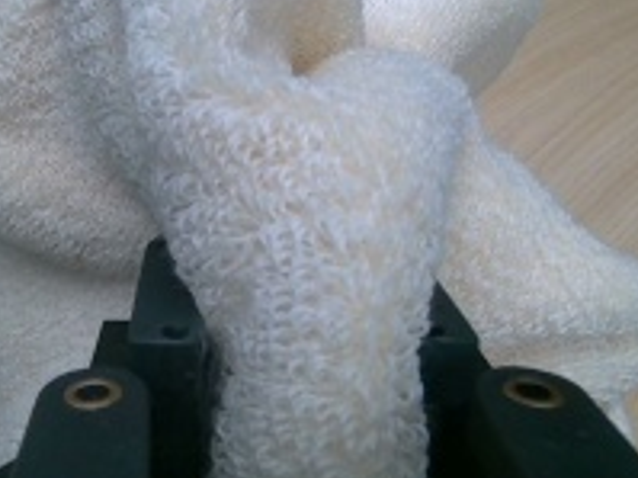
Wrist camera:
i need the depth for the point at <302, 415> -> 0.072 m
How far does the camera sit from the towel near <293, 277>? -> 0.075 m
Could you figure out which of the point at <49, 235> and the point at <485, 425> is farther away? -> The point at <49, 235>
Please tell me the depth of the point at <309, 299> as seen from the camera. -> 0.074 m
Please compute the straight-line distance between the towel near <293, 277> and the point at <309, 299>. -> 0.003 m
